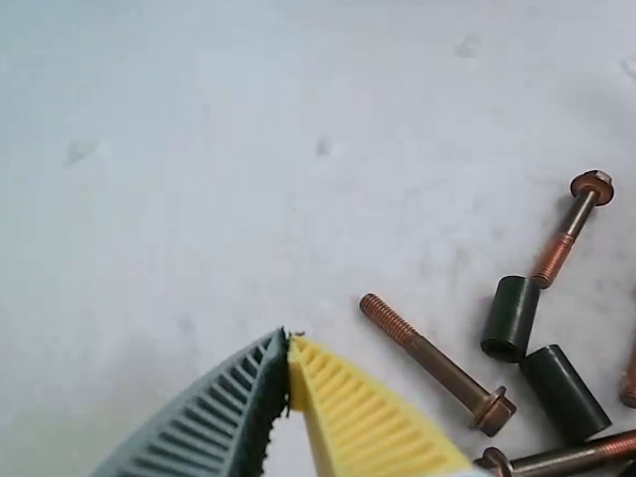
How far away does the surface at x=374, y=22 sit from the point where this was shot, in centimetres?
37.6 cm

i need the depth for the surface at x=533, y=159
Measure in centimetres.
27.4 cm

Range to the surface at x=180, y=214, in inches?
10.7 in

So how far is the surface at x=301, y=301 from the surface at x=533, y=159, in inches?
6.1 in

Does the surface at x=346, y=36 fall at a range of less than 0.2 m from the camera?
no

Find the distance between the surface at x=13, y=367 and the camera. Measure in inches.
8.9 in

